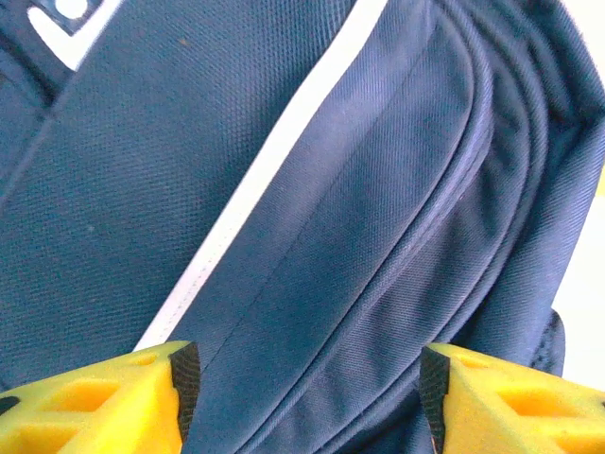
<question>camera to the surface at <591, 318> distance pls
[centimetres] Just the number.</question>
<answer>25.4</answer>
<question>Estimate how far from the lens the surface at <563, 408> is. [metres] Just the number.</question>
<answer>0.063</answer>
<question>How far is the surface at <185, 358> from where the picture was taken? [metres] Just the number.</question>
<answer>0.085</answer>
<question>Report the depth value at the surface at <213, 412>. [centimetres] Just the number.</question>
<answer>15.9</answer>
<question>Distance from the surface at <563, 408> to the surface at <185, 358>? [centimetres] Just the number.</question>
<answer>7.6</answer>
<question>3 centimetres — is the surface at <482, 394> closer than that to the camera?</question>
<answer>No.</answer>
